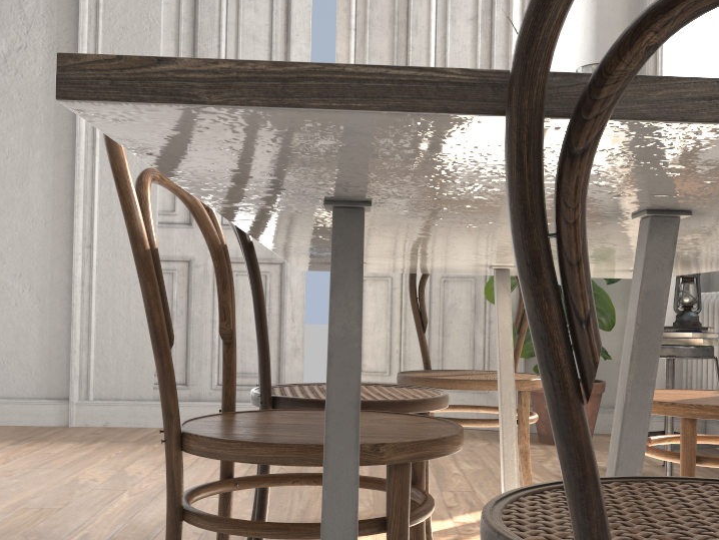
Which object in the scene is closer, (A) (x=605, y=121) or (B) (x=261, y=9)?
(A) (x=605, y=121)

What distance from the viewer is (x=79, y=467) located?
350 cm

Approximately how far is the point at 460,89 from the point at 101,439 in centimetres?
401

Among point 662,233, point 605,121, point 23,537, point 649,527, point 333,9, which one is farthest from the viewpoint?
point 333,9

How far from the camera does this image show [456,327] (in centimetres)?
489

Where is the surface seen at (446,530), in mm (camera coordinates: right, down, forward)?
(250, 752, 2527)

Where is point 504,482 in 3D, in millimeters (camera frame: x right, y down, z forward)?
(336, 494, 2033)

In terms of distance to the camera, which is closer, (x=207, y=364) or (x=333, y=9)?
(x=207, y=364)

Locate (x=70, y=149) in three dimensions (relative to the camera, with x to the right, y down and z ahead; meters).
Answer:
(-1.51, -0.63, 4.80)

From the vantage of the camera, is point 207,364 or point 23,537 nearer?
point 23,537

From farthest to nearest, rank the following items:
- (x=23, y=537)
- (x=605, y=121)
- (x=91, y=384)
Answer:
1. (x=91, y=384)
2. (x=23, y=537)
3. (x=605, y=121)

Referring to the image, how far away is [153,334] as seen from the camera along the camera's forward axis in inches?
48.5

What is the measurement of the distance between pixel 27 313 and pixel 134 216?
383 centimetres

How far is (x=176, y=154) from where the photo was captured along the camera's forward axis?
751 millimetres

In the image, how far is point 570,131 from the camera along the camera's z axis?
546 mm

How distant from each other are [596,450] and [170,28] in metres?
3.10

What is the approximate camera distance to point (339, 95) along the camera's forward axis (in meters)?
0.57

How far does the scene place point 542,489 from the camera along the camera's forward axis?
2.89 ft

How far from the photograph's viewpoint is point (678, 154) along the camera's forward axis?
0.68 meters

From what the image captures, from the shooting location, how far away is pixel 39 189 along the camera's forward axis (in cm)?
479

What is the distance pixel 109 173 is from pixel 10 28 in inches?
35.9

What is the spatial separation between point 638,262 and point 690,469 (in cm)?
90

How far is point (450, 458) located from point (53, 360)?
2.23 m
